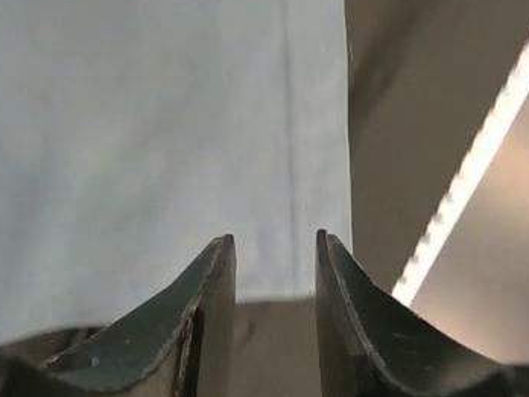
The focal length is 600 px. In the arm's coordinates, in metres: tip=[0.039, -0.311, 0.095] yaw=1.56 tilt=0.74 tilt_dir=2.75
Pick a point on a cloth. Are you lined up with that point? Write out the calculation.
Cloth: at (66, 22)
Spot straight below the gripper: (204, 182)
Offset right in the picture ≈ -0.046 m
Offset up in the picture ≈ 0.059 m
Picture right, in the arm's axes = (cos(yaw), sin(yaw)) = (cos(1.56), sin(1.56)) = (0.011, 1.000)
Picture up, in the arm's axes = (-sin(yaw), cos(yaw)) = (-1.000, 0.011)
Move = offset right × picture right + offset up × picture up = -0.046 × (0.011, 1.000) + 0.059 × (-1.000, 0.011) = (-0.060, -0.045) m
New position = tip + move = (0.039, -0.311) + (-0.060, -0.045) = (-0.021, -0.356) m
Distance to move = √((-0.060)² + (-0.045)²) = 0.075 m
Lined up (within 0.02 m)? 0.075 ≥ 0.02, so no
